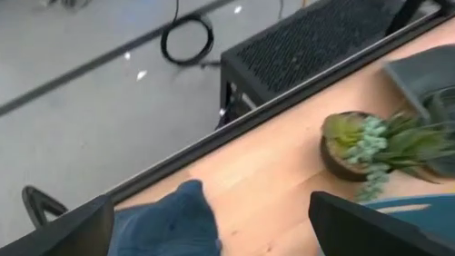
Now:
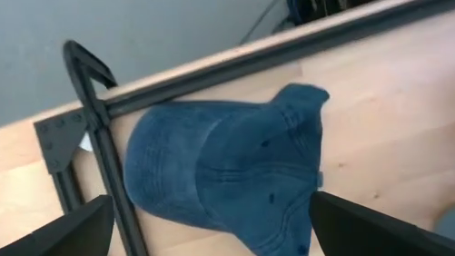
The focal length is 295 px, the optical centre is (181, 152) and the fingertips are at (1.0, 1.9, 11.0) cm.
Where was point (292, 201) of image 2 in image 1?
out of view
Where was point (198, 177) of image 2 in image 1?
out of view
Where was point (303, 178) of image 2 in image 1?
[205, 245]
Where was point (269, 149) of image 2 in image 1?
[176, 231]
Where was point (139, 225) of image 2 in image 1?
out of view
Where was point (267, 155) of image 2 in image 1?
[176, 236]
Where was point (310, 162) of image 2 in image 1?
[211, 234]
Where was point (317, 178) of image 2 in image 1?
[216, 244]
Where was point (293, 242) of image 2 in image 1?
out of view
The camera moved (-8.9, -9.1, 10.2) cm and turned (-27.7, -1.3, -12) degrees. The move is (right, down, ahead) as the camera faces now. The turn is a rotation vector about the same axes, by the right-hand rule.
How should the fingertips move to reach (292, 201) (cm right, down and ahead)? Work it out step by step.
In image 1: out of view, so can't triangulate
Depth by eye ≈ 28.2 cm
Right of the camera = (x − centre x) × depth / focal length = (292 − 181) × 28.2 / 295 = 10.6 cm
Down from the camera = (y − centre y) × depth / focal length = (201 − 152) × 28.2 / 295 = 4.7 cm
From the fingertips = (right, down, depth) − fingertips = (10.6, 4.7, 28.2) − (1.0, 1.9, 11.0) = (9.6, 2.8, 17.2) cm
Between the fingers? no
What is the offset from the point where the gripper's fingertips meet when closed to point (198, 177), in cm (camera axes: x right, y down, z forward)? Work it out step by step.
In image 1: out of view, so can't triangulate
Depth by eye ≈ 27.7 cm
Right of the camera = (x − centre x) × depth / focal length = (198 − 181) × 27.7 / 295 = 1.6 cm
Down from the camera = (y − centre y) × depth / focal length = (177 − 152) × 27.7 / 295 = 2.3 cm
From the fingertips = (right, down, depth) − fingertips = (1.6, 2.3, 27.7) − (1.0, 1.9, 11.0) = (0.6, 0.4, 16.7) cm
Between the fingers? no
